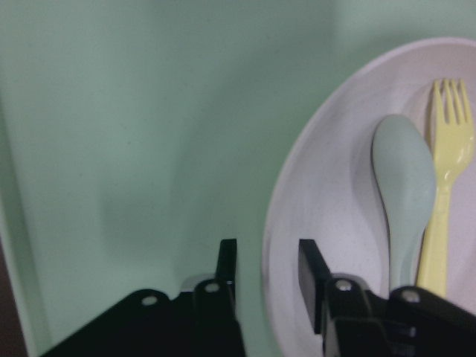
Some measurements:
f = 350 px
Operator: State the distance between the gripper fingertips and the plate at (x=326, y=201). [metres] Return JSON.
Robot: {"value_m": 0.040}
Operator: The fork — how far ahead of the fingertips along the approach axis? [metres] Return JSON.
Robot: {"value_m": 0.026}
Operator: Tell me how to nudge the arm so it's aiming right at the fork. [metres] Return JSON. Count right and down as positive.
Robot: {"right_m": 0.092, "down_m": -0.050}
